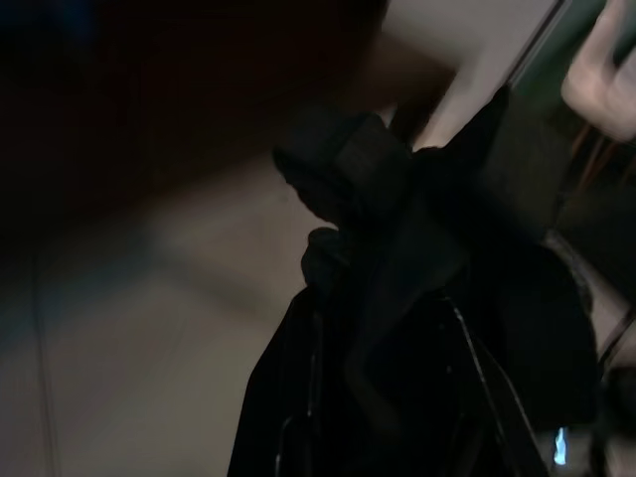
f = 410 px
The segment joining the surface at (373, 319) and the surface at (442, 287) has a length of two centimetres.
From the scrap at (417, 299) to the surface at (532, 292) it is three centimetres.
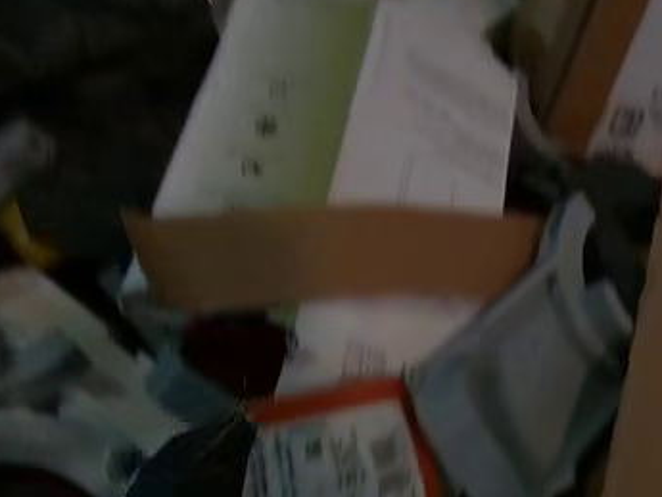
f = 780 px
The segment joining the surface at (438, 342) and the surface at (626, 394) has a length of six centimetres.
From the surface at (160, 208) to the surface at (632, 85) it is seventeen centimetres.
